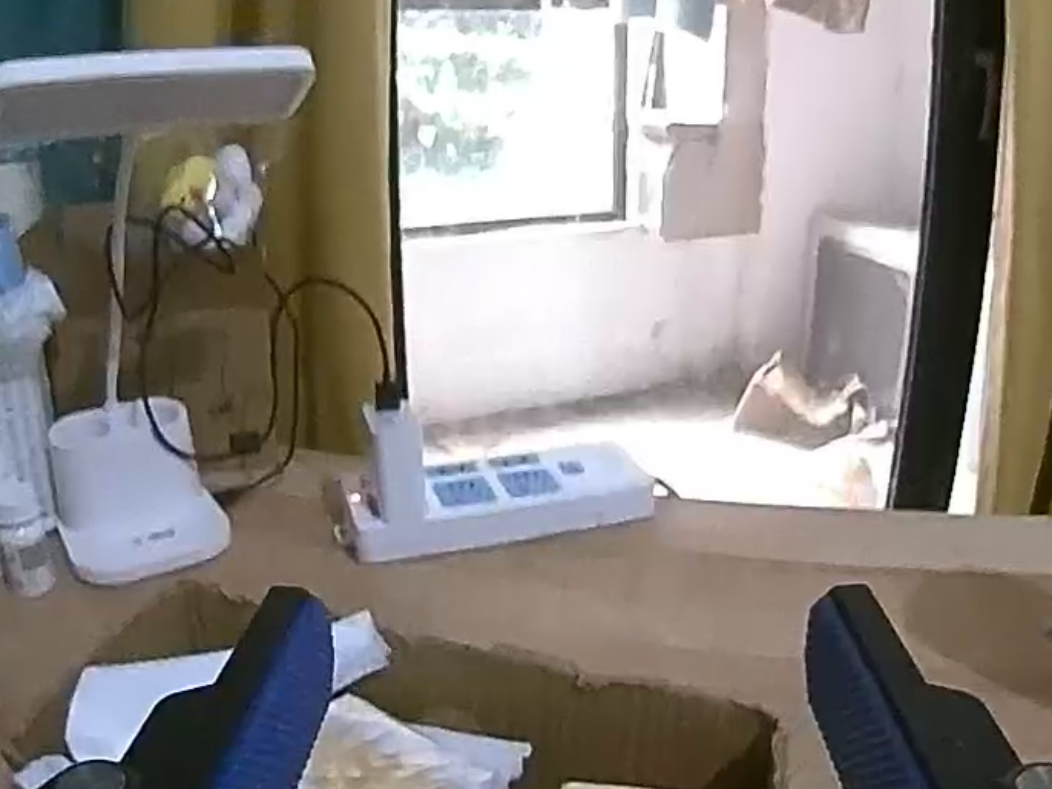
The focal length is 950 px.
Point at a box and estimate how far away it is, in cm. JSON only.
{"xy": [594, 728], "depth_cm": 33.1}
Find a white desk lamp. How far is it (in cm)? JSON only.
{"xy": [141, 513], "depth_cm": 52.9}
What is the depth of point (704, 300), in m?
2.68
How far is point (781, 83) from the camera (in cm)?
250.2
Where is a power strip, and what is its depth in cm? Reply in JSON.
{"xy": [534, 493], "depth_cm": 56.3}
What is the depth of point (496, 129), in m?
2.46
